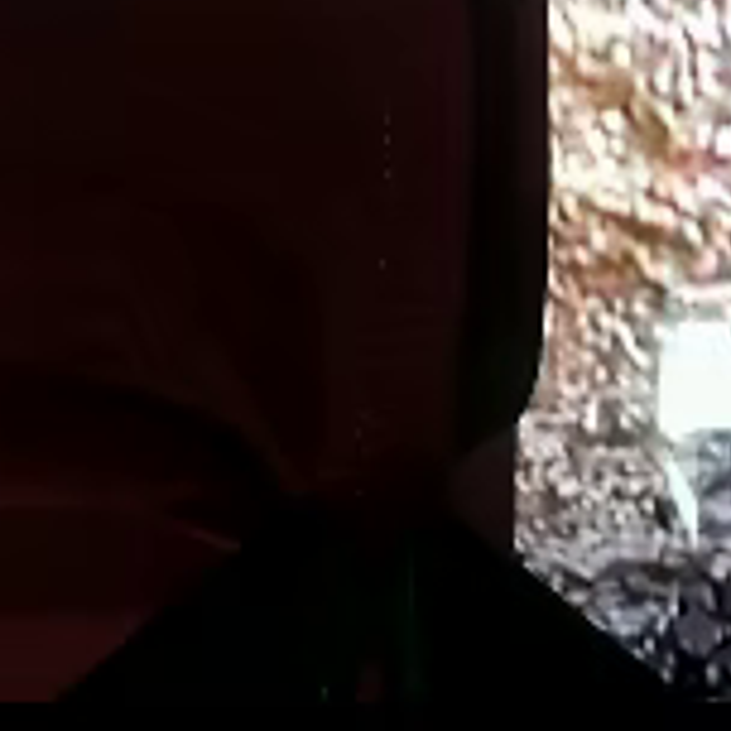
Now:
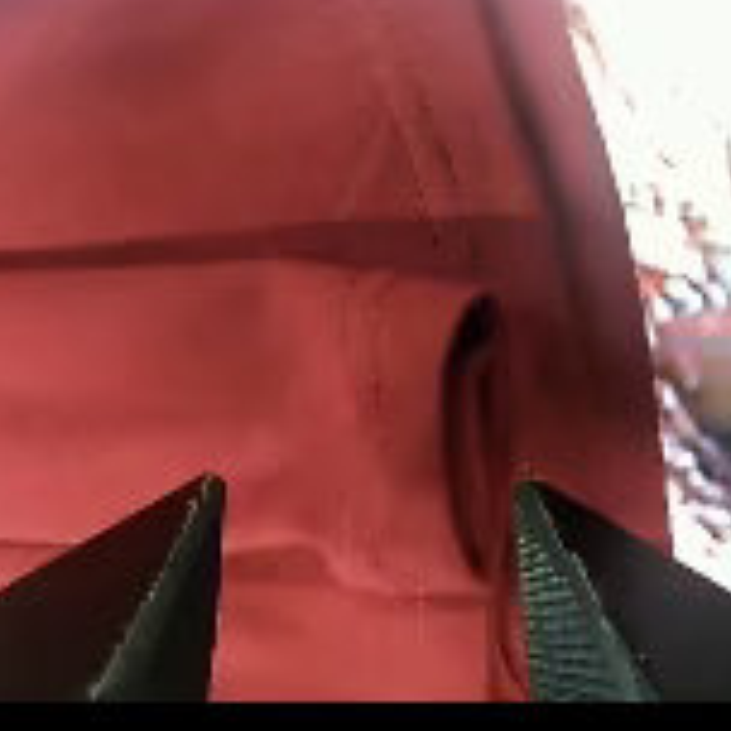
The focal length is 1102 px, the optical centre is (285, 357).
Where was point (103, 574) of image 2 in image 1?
on the gripper
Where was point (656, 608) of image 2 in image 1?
on the gripper
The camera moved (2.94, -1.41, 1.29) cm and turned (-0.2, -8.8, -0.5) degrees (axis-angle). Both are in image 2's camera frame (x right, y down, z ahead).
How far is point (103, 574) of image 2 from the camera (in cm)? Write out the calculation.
Same point in image 1: it moves with the camera, so can't triangulate
Depth: about 13.3 cm
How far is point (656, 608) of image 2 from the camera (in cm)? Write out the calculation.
Same point in image 1: it moves with the camera, so can't triangulate
Depth: about 13.2 cm
